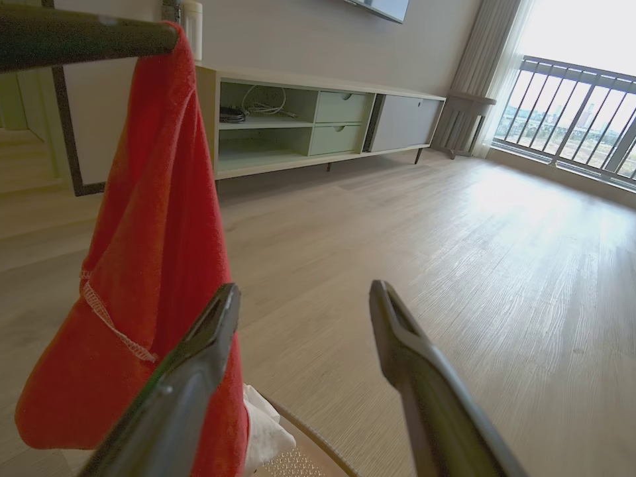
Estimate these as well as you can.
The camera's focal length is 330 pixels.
Estimate the camera's range to the spot at pixel (482, 230). Reply in plain English. 1687 millimeters from the camera.
How far is the spot at pixel (501, 387) from me, looking through this camera? Reply in plain English. 806 millimeters.
I need the actual distance from the spot at pixel (389, 201) to the spot at pixel (371, 370), not the on-screen one. Reply in plain English. Estimated: 1167 millimeters.
Depth difference? the spot at pixel (624, 320) vs. the spot at pixel (371, 370). Reply in plain English. That's about 405 millimeters.
The spot at pixel (21, 252) is how far from the camera? Reply in plain English. It's 906 millimeters away.
